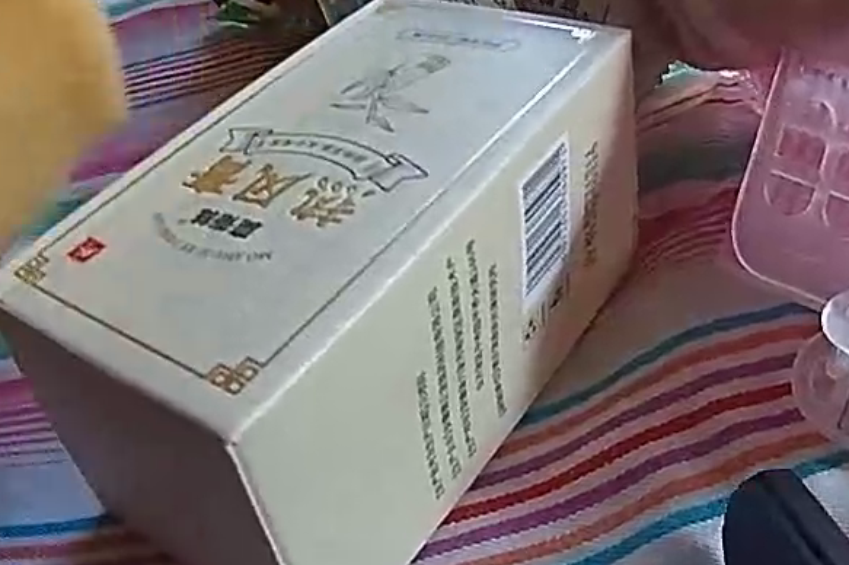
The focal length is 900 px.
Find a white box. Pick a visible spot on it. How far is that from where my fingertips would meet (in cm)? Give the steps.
Where the fingertips would meet: pixel (363, 458), depth: about 12.9 cm
White box: pixel (283, 341), depth: about 9.6 cm
Forward = object depth - fingertip depth = 9.6 - 12.9 = -3.3 cm
Right of the fingertips: about -0.9 cm
Down from the fingertips: about -2.3 cm
Distance = sqrt(forward^2 + right^2 + down^2) = sqrt((-3.3)^2 + (-0.9)^2 + (-2.3)^2) = 4.1 cm
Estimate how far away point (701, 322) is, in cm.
14.6
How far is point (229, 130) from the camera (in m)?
0.14
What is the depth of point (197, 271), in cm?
10.8
